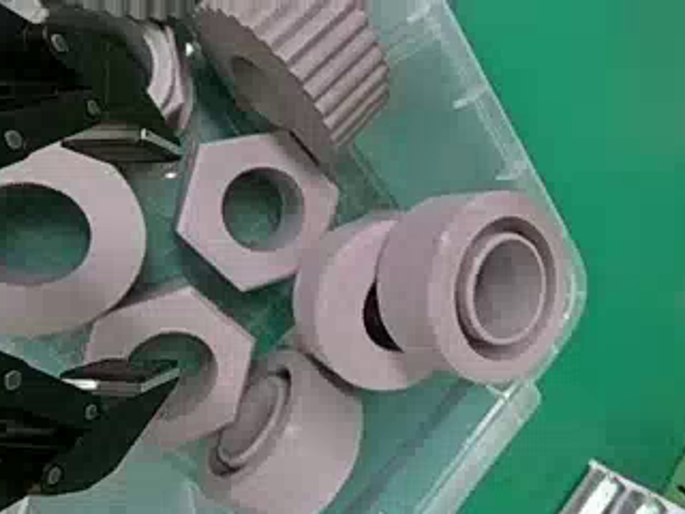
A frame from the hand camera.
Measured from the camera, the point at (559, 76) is 437 mm away.
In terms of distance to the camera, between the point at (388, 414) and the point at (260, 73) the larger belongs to the point at (388, 414).
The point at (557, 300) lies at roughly 244 mm from the camera.
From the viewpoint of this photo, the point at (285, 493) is 244 mm away.
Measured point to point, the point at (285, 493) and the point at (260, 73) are 232 mm apart.
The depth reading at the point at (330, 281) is 244 mm.
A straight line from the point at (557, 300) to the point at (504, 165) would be 79 mm long.
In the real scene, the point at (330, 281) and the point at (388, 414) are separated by 123 mm, point to point.
